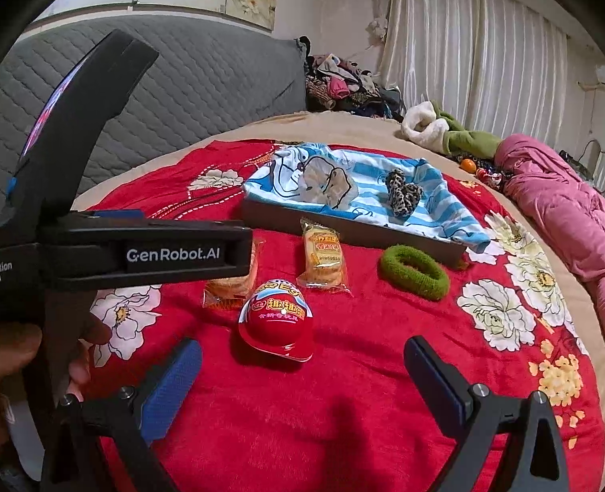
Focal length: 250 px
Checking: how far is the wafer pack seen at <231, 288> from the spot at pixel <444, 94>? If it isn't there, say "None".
2705 mm
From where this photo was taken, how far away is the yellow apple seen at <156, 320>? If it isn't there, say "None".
None
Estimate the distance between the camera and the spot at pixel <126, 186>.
366 mm
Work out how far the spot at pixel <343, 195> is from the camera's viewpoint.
347 mm
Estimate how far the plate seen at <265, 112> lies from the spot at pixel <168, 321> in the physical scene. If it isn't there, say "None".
None
